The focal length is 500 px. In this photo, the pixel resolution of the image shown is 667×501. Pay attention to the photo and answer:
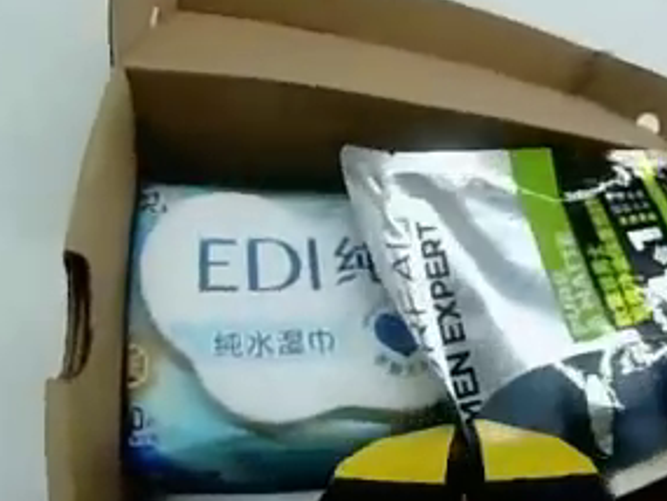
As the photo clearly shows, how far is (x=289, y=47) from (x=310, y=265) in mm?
110

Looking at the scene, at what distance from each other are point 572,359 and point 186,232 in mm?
122

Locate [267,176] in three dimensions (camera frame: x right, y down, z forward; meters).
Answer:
(-0.023, -0.025, 0.172)

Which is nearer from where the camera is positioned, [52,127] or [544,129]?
[544,129]

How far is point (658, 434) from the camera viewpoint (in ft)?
0.421

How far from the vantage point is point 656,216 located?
0.164 m

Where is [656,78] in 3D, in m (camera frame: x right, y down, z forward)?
(0.208, -0.114, 0.262)

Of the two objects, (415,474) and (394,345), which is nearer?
(415,474)

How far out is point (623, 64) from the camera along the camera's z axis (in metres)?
0.288

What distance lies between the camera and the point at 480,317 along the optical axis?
134 millimetres

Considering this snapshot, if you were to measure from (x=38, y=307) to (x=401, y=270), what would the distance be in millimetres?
148

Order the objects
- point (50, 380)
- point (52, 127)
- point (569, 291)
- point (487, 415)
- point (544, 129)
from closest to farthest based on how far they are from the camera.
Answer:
point (50, 380) → point (487, 415) → point (569, 291) → point (544, 129) → point (52, 127)

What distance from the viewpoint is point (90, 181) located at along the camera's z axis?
0.112m

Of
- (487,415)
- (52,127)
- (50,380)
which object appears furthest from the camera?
(52,127)

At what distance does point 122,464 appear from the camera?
118 millimetres

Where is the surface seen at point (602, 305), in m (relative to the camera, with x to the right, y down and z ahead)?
(0.086, 0.019, 0.143)

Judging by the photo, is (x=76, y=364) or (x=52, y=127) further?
(x=52, y=127)

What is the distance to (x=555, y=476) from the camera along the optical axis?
0.263 ft

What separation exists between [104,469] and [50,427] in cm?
2.6

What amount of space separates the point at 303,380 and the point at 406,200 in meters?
0.062

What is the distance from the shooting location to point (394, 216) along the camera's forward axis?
5.83 inches

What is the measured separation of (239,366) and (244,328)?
1.1cm

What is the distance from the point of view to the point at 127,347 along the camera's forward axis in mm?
134
